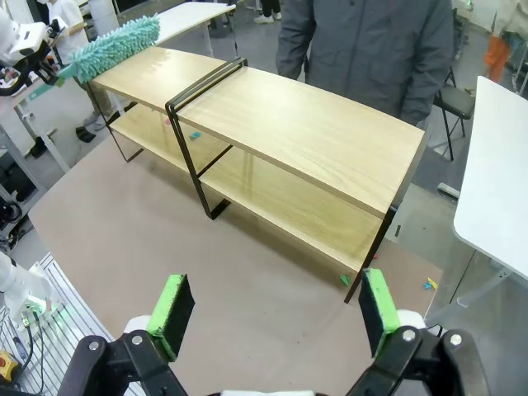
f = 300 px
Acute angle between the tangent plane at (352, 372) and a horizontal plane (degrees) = 0
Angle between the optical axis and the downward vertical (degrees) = 37
